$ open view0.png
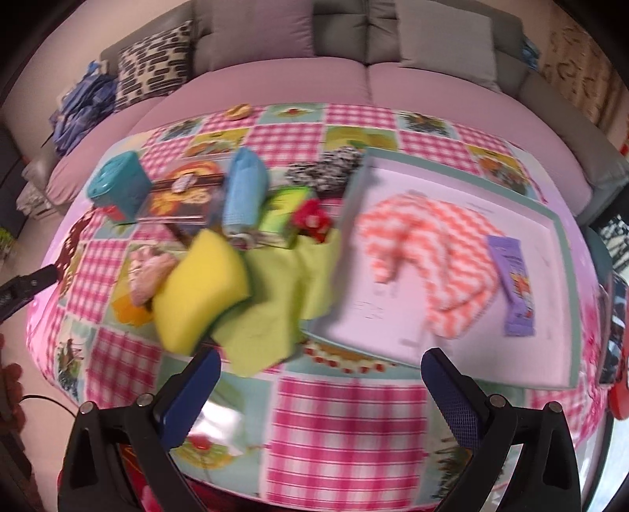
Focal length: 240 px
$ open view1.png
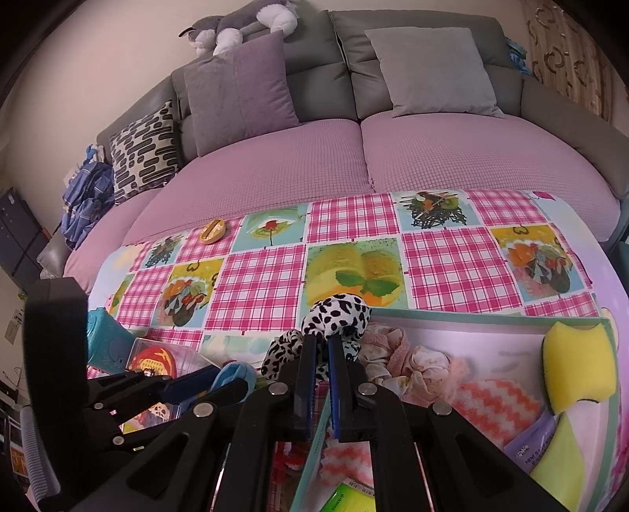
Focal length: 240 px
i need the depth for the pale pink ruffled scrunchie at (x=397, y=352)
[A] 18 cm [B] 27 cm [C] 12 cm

A

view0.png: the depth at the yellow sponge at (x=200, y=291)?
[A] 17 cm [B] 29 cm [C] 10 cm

A

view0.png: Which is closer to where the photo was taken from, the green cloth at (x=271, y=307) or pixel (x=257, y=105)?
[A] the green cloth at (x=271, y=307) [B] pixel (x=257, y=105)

A

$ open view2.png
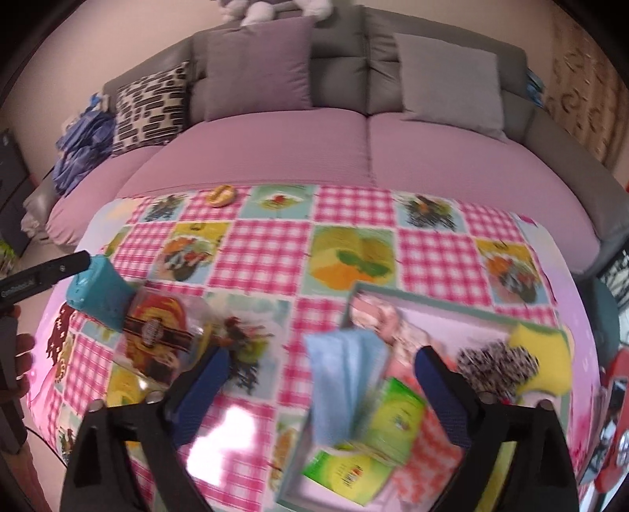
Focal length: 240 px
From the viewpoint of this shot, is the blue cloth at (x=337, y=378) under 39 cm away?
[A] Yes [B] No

A

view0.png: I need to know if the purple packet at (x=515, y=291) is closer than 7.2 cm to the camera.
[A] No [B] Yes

A

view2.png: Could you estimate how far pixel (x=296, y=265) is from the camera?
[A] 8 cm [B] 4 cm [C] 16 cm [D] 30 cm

D

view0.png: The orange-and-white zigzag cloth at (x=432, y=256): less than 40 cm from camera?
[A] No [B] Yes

B

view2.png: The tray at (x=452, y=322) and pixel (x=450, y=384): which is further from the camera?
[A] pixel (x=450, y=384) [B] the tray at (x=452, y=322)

B

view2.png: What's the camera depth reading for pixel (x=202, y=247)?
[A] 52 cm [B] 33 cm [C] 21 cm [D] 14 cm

B

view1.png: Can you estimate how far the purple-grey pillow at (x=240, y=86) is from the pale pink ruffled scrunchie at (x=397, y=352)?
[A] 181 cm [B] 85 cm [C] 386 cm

B

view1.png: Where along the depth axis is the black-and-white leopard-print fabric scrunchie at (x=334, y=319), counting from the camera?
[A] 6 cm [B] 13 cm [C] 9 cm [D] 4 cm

B

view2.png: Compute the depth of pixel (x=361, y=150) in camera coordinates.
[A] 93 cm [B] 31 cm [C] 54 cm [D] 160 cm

C

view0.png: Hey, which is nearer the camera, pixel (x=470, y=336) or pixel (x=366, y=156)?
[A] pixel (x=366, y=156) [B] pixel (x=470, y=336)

B

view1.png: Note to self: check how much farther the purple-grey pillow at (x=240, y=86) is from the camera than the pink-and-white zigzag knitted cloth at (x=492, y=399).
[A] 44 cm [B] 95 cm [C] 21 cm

A

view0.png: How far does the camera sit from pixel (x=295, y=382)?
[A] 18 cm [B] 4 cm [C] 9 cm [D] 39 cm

A

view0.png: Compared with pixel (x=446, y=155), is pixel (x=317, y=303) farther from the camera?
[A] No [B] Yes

A

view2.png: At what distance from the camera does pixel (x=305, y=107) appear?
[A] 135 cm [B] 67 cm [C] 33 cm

B

